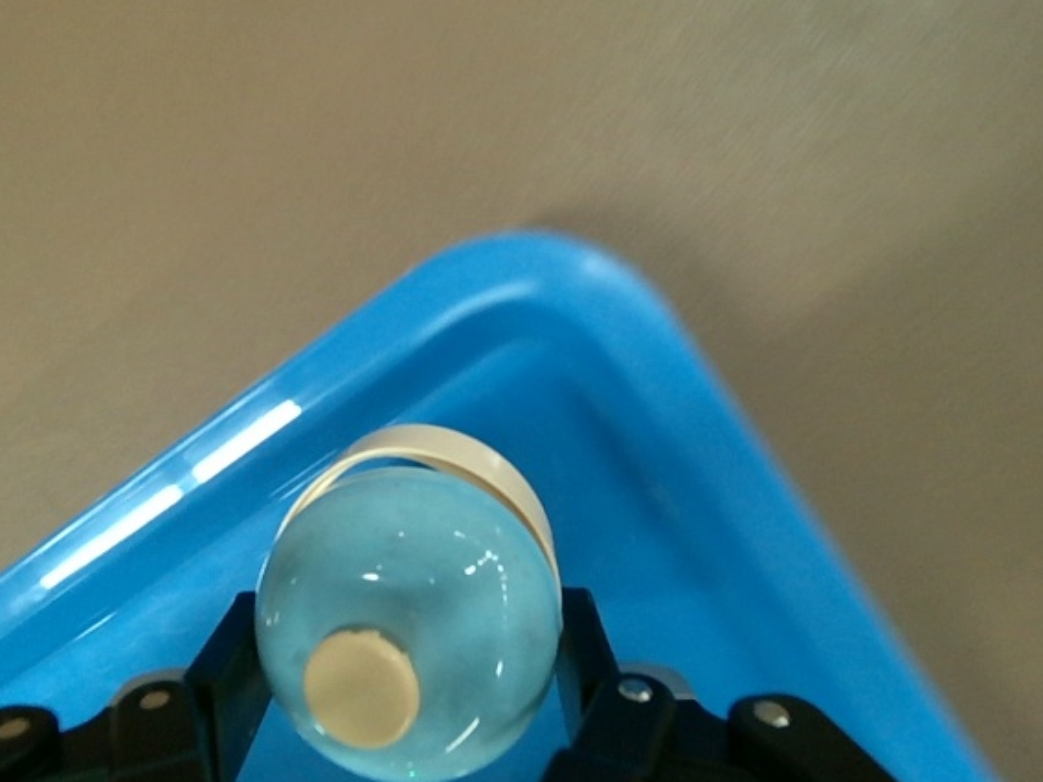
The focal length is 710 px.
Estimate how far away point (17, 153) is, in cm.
19.9
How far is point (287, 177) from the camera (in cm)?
18.7
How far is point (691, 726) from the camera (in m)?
0.11
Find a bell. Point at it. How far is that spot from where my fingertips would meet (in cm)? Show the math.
Where the fingertips would meet: pixel (412, 619), depth ≈ 16.4 cm
Bell: pixel (419, 625), depth ≈ 11.8 cm
Forward = object depth - fingertip depth = 11.8 - 16.4 = -4.6 cm
Right of the fingertips ≈ 0.4 cm
Down from the fingertips ≈ -1.6 cm
Distance = sqrt(forward^2 + right^2 + down^2) = sqrt((-4.6)^2 + 0.4^2 + (-1.6)^2) = 4.9 cm
